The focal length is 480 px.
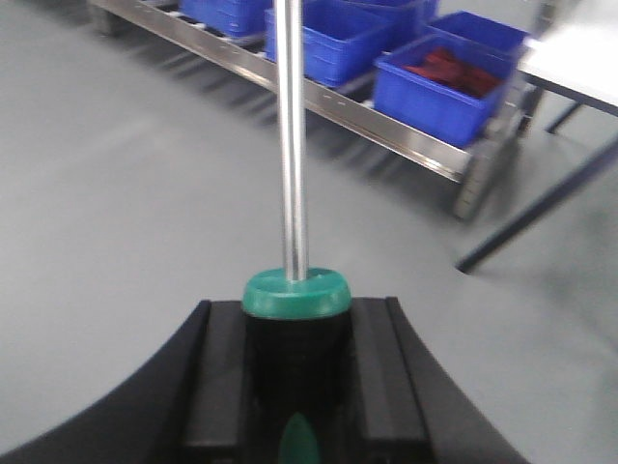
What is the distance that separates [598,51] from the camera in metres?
1.06

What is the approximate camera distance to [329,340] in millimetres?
101

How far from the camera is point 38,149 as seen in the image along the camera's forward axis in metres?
1.69

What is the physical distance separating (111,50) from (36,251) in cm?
118.1

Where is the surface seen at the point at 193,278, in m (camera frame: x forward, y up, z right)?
(1.400, -0.206, -0.311)

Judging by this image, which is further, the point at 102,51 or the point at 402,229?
the point at 102,51

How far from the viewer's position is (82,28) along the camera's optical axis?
2.33 metres

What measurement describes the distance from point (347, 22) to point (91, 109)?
1.04 meters

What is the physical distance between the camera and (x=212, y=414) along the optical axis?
8.2cm

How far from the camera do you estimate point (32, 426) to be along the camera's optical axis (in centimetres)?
107.9

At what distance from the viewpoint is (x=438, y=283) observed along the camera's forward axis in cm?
149.7

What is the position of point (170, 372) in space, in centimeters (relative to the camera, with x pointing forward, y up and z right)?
(8.5, -2.9, -2.3)

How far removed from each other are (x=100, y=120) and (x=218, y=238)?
2.441 ft

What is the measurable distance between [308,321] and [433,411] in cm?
3.1

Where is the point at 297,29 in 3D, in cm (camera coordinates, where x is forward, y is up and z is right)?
(10.6, 4.0, 0.0)

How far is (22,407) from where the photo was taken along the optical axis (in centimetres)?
110.4

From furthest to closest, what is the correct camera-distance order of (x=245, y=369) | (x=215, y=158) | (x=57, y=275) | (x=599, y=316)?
(x=215, y=158)
(x=599, y=316)
(x=57, y=275)
(x=245, y=369)

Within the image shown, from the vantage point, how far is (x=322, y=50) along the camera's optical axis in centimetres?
150.7

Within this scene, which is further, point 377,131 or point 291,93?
point 377,131

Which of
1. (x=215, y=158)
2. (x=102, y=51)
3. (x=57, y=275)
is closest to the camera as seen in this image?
(x=57, y=275)

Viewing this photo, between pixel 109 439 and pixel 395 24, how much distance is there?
1797 millimetres

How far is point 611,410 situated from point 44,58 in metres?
2.44
